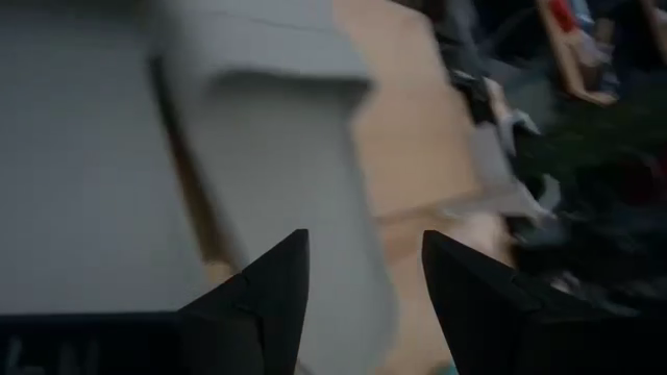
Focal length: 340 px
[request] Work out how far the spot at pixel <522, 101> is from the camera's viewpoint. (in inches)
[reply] 106.5
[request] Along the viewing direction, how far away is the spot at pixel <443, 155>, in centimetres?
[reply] 30.9
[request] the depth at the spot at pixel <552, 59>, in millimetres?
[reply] 2089
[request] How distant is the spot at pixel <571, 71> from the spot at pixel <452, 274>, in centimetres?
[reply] 217.9
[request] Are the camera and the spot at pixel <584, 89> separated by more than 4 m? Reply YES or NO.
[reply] NO.
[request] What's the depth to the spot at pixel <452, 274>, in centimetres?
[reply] 8.3
